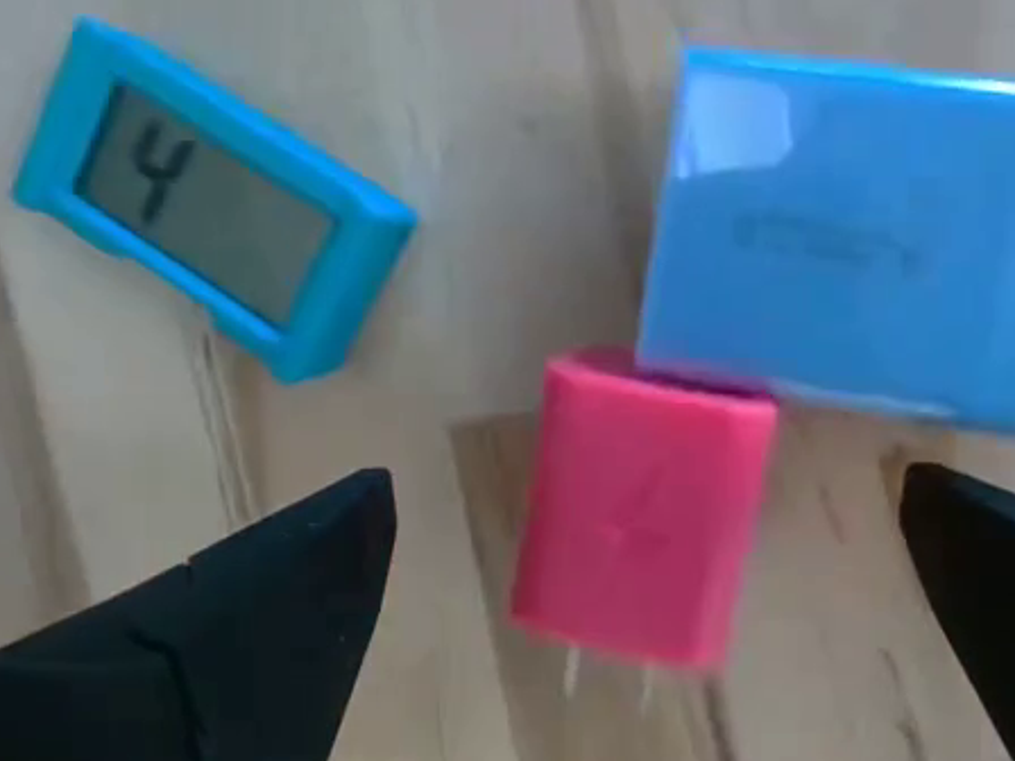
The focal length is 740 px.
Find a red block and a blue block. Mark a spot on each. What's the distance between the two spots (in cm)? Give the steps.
Red block: at (649, 488), depth ≈ 10.0 cm
Blue block: at (884, 195), depth ≈ 9.5 cm
Difference in the image plane ≈ 4.9 cm
Depth difference = 10.0 - 9.5 = 0.5 cm
Distance = √(difference in the image plane² + depth difference²) = √(4.9² + 0.5²) = 4.9 cm
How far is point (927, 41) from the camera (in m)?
0.116
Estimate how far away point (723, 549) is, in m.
0.101
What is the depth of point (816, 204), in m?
0.096
